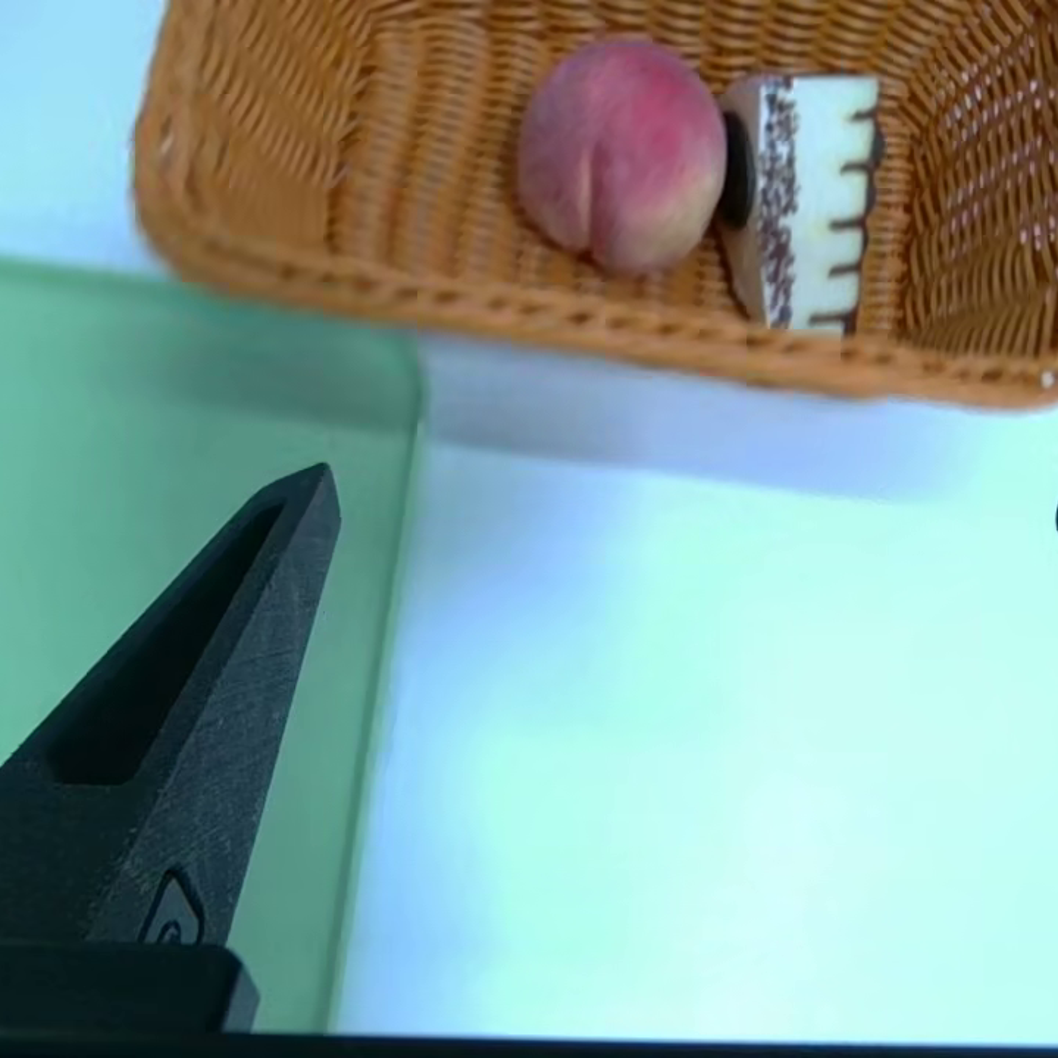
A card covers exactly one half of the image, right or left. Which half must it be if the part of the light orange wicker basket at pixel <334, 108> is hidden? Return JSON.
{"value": "left"}
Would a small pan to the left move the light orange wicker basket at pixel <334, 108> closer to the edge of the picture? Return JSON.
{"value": "no"}
